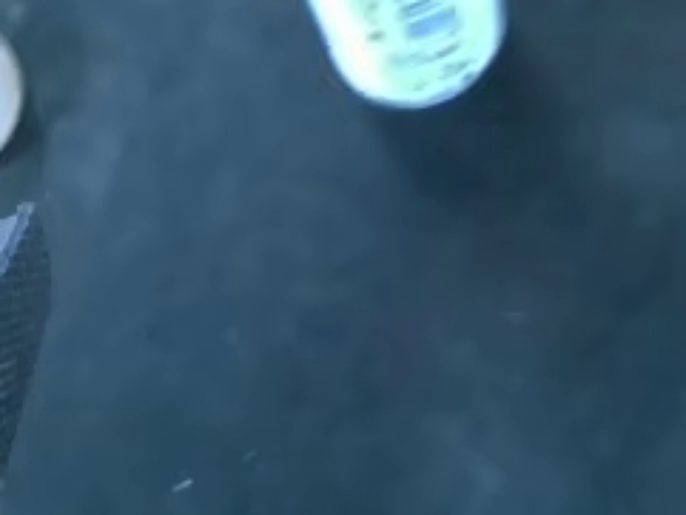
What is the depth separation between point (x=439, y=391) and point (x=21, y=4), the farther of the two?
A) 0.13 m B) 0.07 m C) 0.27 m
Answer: B
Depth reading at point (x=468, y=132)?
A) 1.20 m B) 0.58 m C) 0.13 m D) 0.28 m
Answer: D
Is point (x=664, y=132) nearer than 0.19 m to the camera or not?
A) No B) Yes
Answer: A
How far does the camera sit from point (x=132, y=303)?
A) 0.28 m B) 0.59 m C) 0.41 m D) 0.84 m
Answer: A
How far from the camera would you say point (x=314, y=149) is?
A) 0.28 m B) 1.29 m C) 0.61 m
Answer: A
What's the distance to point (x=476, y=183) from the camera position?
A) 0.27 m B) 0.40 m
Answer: A
